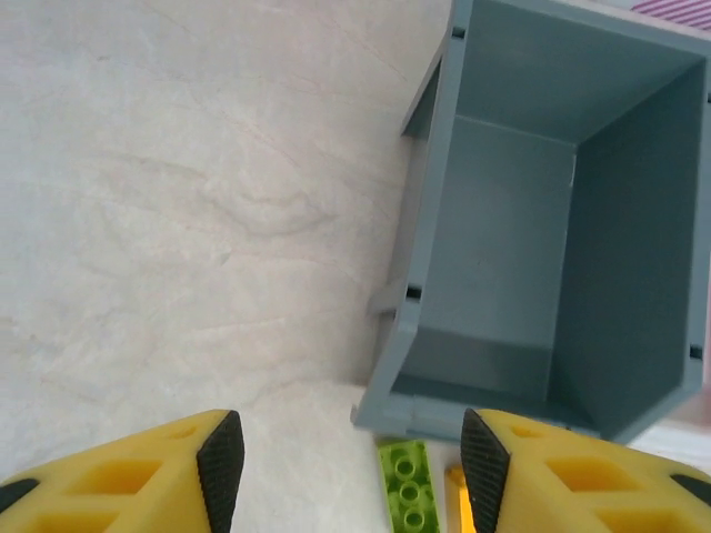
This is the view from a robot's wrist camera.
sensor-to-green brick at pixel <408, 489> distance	279mm
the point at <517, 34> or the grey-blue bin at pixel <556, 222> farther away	The grey-blue bin at pixel <556, 222>
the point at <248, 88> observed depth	326mm
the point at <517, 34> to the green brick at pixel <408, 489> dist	284mm
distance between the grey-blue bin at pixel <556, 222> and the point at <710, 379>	156mm
